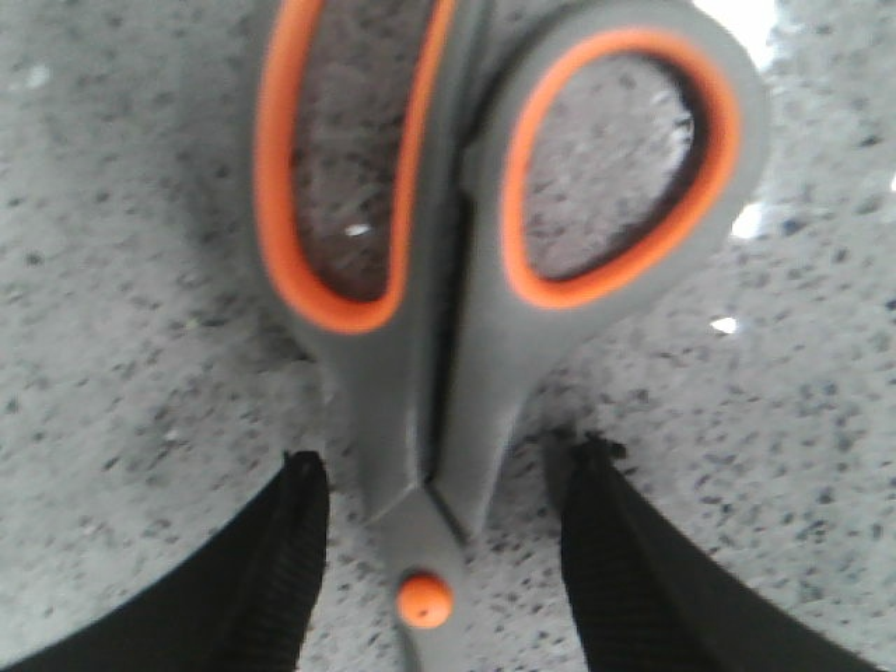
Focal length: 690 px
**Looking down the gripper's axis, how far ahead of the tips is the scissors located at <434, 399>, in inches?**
approximately 0.4 inches

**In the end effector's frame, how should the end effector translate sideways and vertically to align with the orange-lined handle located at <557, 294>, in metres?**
right: 0.018 metres, up: 0.034 metres

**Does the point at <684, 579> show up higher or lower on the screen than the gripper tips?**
lower

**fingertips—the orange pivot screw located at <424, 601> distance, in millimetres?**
approximately 25 millimetres

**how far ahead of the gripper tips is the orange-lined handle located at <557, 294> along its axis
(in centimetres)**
approximately 0.9 centimetres

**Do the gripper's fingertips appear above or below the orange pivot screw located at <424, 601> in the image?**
above

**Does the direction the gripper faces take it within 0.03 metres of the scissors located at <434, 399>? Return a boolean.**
true

